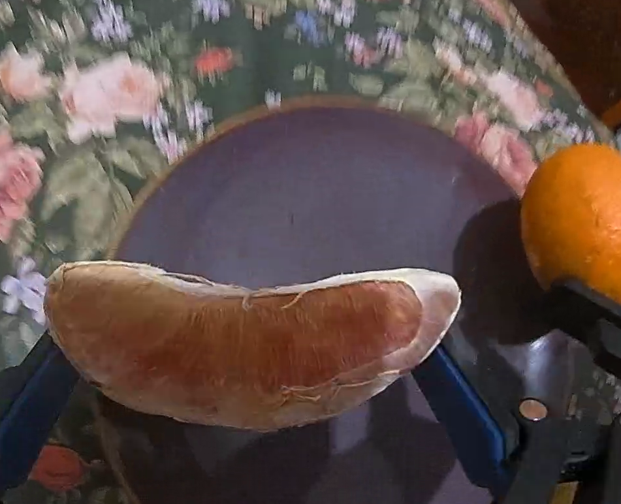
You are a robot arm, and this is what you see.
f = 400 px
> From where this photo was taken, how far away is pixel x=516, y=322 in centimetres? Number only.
16.2
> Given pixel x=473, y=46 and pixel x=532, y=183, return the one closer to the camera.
pixel x=532, y=183
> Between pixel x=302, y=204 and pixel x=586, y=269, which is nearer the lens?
pixel x=586, y=269
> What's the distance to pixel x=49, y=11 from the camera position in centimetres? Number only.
16.1
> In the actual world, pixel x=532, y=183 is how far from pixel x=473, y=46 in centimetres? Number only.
18.5
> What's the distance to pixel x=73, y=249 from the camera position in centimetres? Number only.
12.4
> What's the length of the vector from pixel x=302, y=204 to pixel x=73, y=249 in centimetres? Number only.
8.7
